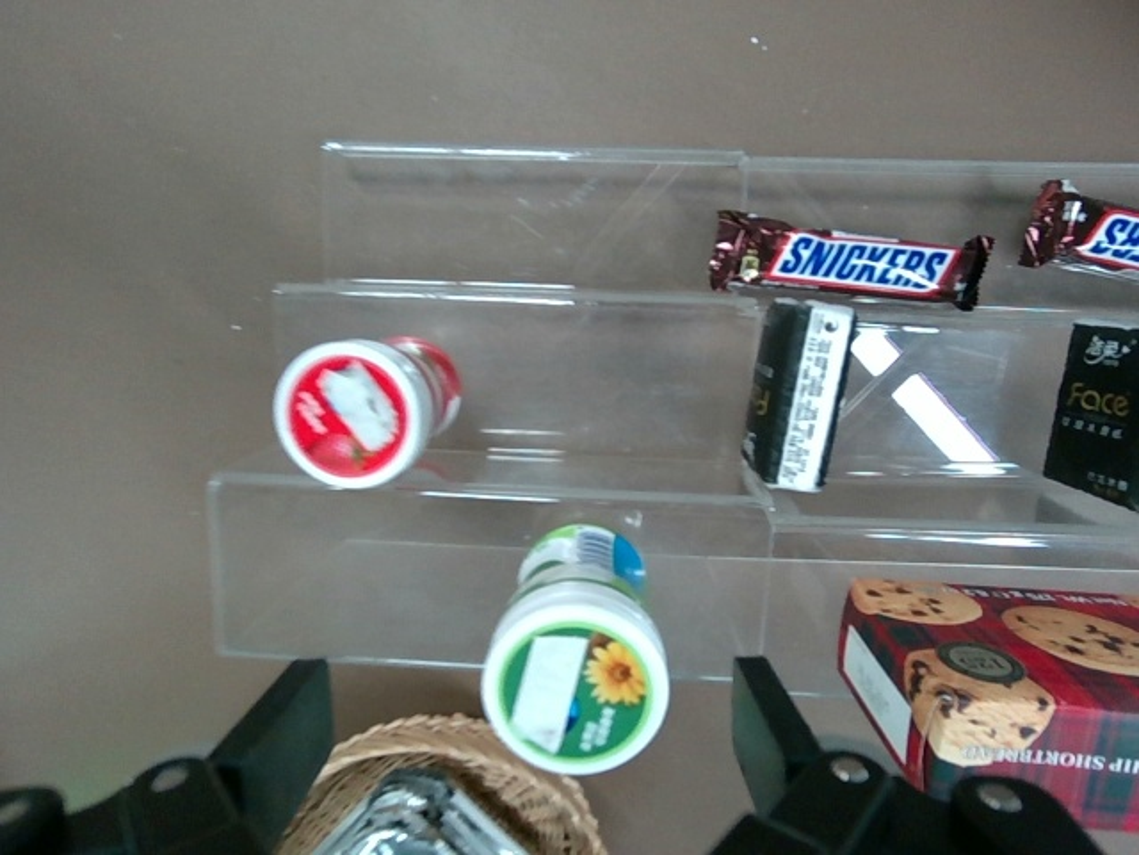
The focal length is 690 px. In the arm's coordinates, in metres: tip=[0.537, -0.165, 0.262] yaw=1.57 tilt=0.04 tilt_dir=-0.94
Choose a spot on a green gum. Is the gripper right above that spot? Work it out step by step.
Green gum: at (577, 672)
Spot straight below the gripper: (551, 583)
Gap right in the image ≈ 0.007 m
Gap up in the image ≈ -0.023 m
Image right, in the arm's axes = (cos(yaw), sin(yaw)) = (cos(1.57), sin(1.57)) = (0.001, 1.000)
Image up, in the arm's axes = (-sin(yaw), cos(yaw)) = (-1.000, 0.001)
Move = gap right × image right + gap up × image up = 0.007 × (0.001, 1.000) + (-0.023) × (-1.000, 0.001) = (0.023, 0.007) m
Goal = tip + move = (0.537, -0.165) + (0.023, 0.007) = (0.560, -0.158) m
Distance to move = √(0.023² + 0.007²) = 0.024 m
Lined up (within 0.02 m)? 0.024 ≥ 0.02, so no
